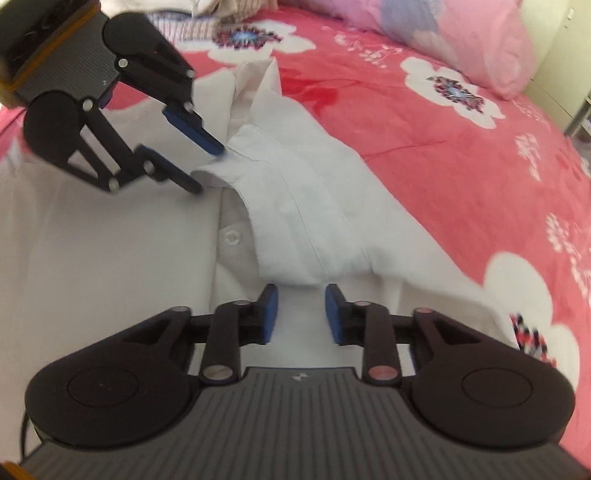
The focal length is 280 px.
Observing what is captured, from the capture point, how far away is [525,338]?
0.174 m

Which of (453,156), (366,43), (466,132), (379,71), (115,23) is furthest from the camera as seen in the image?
(366,43)

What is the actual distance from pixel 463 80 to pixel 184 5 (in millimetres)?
588

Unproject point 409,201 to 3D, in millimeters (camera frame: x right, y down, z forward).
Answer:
(103, -34, 238)

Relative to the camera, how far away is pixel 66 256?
15.4 centimetres

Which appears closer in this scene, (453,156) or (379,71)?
(453,156)

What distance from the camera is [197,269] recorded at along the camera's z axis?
17.0cm

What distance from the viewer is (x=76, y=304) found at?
139mm

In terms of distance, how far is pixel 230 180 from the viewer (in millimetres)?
192

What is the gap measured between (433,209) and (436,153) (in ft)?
0.311

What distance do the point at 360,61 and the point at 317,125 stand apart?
275 millimetres

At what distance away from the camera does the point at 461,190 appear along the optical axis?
0.257 m

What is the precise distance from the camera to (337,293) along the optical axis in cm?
11.8

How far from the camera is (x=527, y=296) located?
197 millimetres

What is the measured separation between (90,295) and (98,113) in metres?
0.118

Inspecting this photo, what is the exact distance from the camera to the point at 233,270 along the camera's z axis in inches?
6.85

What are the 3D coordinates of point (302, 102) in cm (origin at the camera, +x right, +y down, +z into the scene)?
(0.8, -16.1, 30.1)

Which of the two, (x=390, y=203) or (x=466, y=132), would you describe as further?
(x=466, y=132)

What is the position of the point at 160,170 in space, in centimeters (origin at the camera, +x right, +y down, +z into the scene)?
(-9.2, -4.6, 17.1)

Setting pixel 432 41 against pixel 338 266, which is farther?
pixel 432 41

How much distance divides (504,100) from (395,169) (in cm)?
53.3

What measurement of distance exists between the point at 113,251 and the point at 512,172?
464 mm

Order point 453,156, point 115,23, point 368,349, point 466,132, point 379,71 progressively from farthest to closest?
1. point 379,71
2. point 466,132
3. point 453,156
4. point 115,23
5. point 368,349
